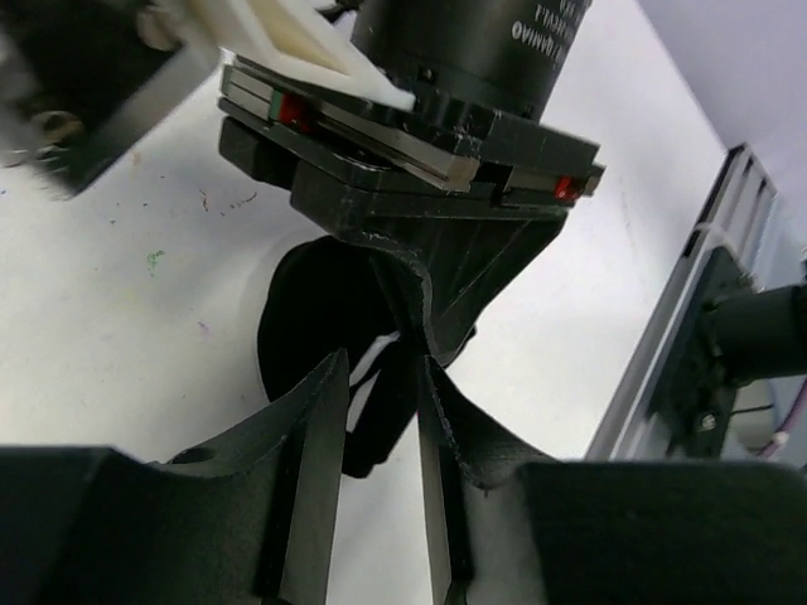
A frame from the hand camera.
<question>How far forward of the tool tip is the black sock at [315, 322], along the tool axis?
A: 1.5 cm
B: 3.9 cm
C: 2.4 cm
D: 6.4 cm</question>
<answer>B</answer>
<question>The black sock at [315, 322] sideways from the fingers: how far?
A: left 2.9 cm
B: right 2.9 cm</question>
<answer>A</answer>
